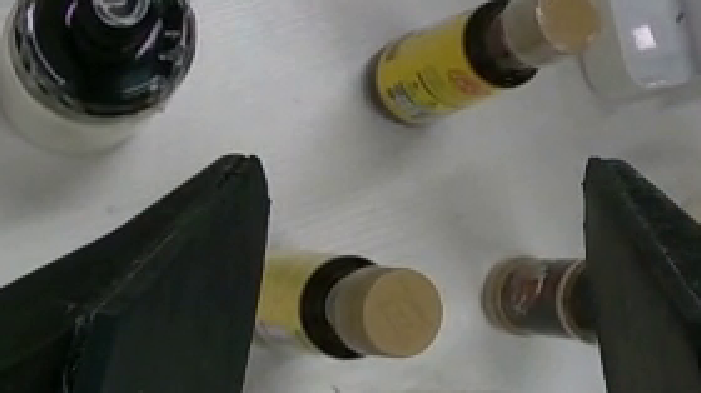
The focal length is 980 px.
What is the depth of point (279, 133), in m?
0.454
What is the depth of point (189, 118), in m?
0.437
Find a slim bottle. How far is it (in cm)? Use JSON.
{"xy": [491, 48], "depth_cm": 37.7}
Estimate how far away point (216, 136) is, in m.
0.441
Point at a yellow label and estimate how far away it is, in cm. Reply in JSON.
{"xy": [424, 78], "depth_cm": 42.7}
